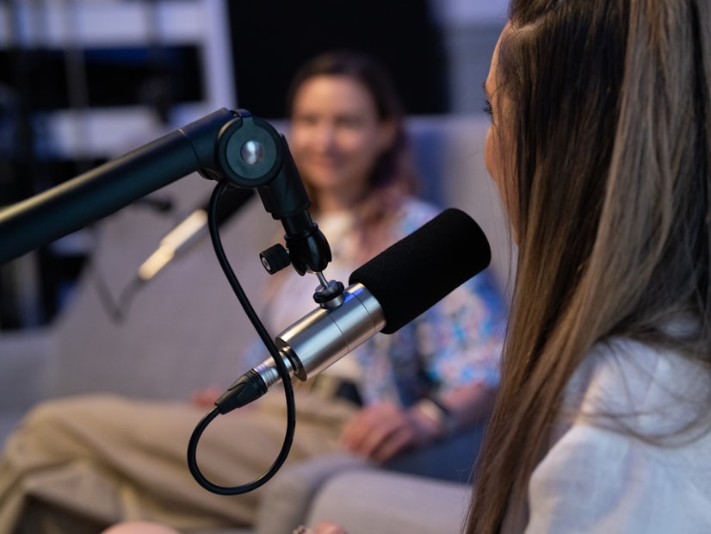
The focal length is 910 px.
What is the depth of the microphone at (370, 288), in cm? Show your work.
Opposite edges: (216, 407), (481, 230)
True size across the line of sight ≈ 22.4 cm
Size in pixels = sqrt((481 - 216)^2 + (407 - 230)^2) = 319 px
Distance = focal length * true size / size in pixels = 910 * 22.4 / 319 = 63.9 cm
